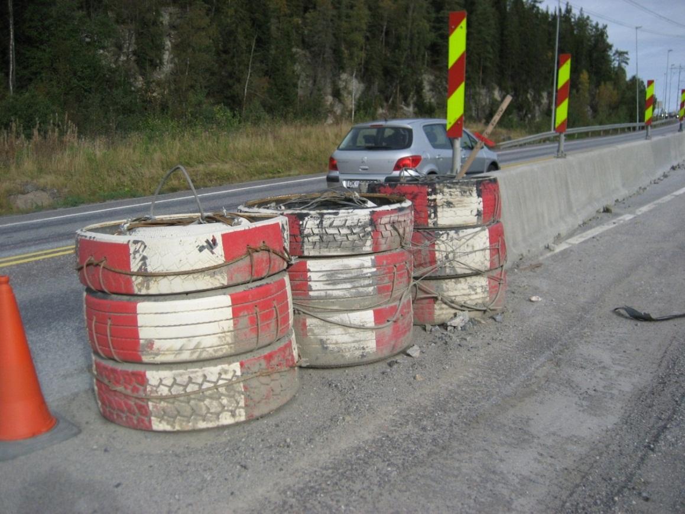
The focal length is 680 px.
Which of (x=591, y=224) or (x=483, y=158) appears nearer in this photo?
(x=591, y=224)

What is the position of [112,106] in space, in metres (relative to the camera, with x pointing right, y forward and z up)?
(-10.17, 30.20, 6.68)

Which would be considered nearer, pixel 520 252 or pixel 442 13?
pixel 520 252

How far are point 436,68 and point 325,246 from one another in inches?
2487

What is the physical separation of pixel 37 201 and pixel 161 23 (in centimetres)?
2510

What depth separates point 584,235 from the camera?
30.0 ft

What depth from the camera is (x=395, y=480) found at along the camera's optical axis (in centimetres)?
317

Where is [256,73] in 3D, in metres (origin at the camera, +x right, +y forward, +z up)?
(-5.28, 41.81, 11.24)

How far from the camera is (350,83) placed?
169 ft

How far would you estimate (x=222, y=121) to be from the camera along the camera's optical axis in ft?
93.2

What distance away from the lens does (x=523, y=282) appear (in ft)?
22.6

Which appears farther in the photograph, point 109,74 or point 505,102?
point 109,74

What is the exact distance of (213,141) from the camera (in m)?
21.5

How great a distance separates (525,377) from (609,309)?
1955 mm

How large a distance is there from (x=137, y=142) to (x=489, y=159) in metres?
11.5

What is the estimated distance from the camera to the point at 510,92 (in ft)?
237

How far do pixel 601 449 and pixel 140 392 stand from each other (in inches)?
94.0

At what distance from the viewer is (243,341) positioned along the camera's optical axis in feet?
11.8

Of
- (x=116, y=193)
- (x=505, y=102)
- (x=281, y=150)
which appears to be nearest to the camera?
(x=505, y=102)

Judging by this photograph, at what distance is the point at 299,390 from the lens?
13.8 ft

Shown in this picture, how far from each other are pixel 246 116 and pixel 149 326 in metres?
33.2

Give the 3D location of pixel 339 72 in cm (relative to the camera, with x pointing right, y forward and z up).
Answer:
(-22, 5066, 1370)

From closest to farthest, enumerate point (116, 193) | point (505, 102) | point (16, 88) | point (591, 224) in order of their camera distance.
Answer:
point (505, 102)
point (591, 224)
point (116, 193)
point (16, 88)
